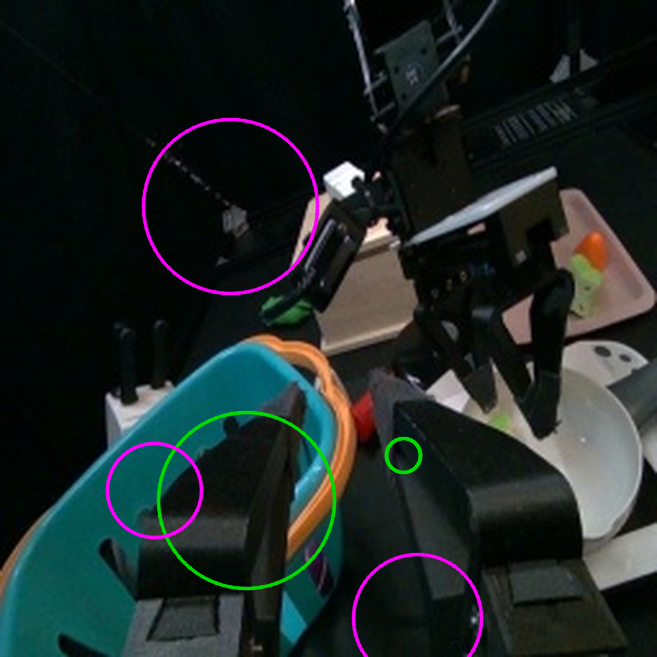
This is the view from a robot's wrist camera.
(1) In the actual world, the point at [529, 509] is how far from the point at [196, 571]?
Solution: 2 inches.
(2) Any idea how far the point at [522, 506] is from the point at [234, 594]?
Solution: 2 inches.
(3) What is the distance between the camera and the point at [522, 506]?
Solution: 3 inches.
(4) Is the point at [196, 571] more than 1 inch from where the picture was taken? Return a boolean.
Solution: True
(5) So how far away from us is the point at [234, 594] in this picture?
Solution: 3 inches.
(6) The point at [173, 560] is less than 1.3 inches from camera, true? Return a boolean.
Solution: False
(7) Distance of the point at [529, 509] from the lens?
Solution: 3 inches.
